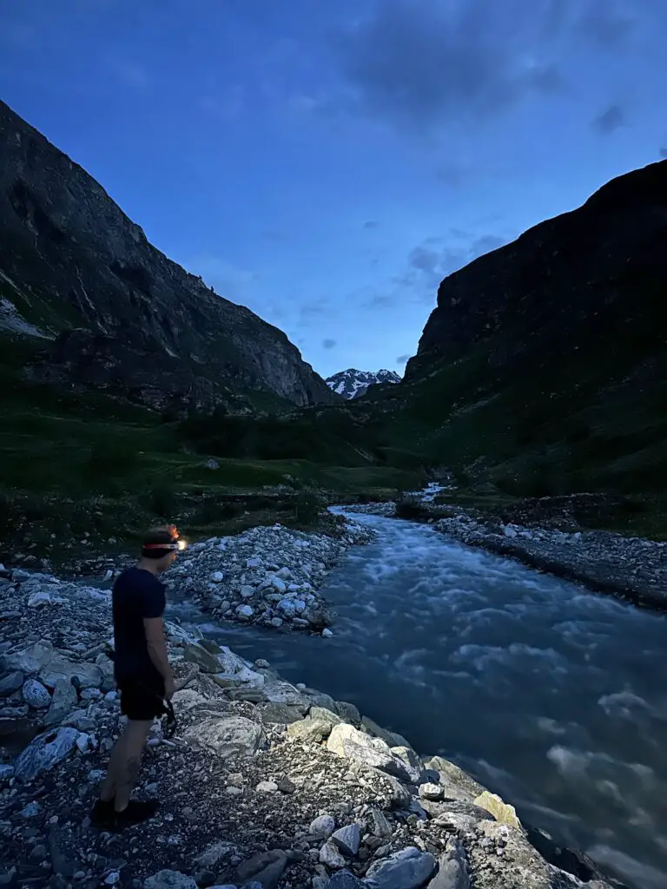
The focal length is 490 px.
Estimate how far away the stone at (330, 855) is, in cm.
517.2
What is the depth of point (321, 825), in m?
5.656
